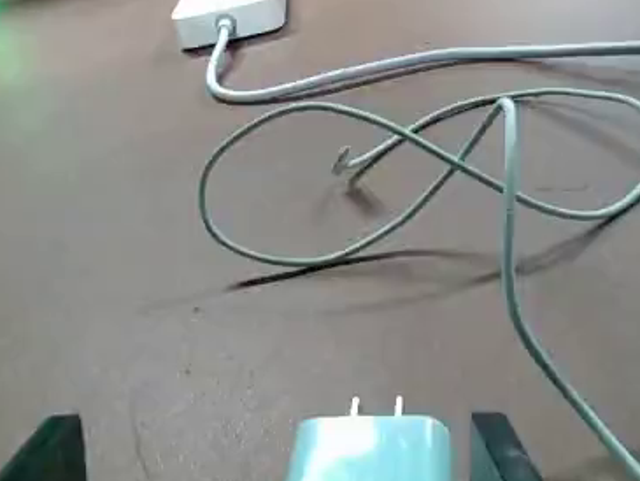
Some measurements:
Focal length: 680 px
The spot at (x=165, y=97) is how far from the camera?
(A) 464mm
(B) 980mm
(C) 220mm
(A)
Find out if the spot at (x=216, y=285) is farther than 200mm from the camera
(A) Yes
(B) No
(A)
ok so the spot at (x=169, y=301) and the spot at (x=127, y=9), which one is further away from the camera in this shot
(A) the spot at (x=169, y=301)
(B) the spot at (x=127, y=9)
(B)
From the camera, how far is the spot at (x=621, y=276)?
(A) 238mm
(B) 159mm
(C) 356mm
(A)
How far does the spot at (x=139, y=127) lie from the point of view of this shot?
(A) 432mm
(B) 679mm
(C) 1672mm
(D) 1065mm
(A)
